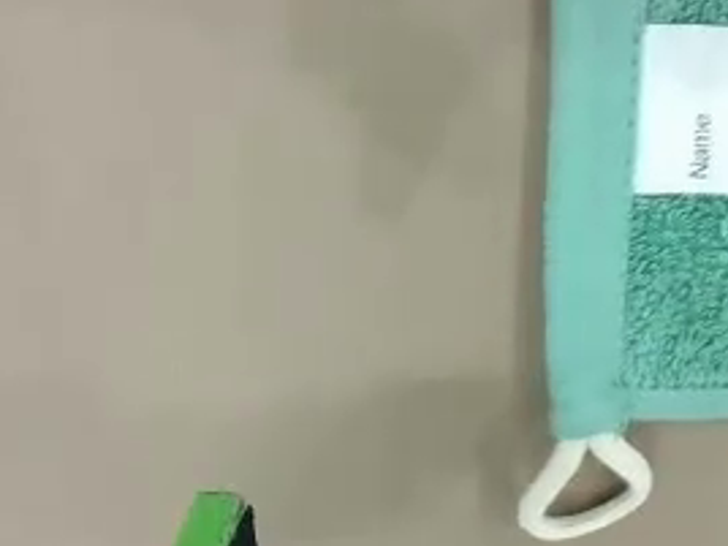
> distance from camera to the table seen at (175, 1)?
about 6.8 inches
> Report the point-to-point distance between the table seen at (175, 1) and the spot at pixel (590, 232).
about 3.5 inches
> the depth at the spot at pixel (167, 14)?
about 6.9 inches
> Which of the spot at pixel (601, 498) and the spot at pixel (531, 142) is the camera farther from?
the spot at pixel (601, 498)
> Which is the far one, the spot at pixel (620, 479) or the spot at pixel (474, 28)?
the spot at pixel (620, 479)
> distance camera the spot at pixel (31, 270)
about 7.7 inches
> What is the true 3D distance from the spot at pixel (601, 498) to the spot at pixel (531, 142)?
about 3.2 inches
